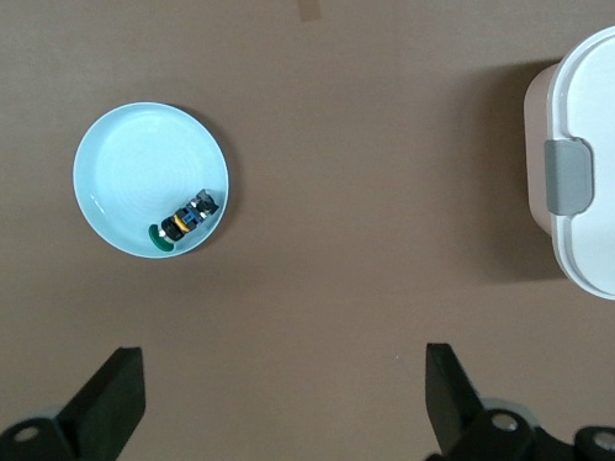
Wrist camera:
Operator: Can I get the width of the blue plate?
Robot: 7.3 in
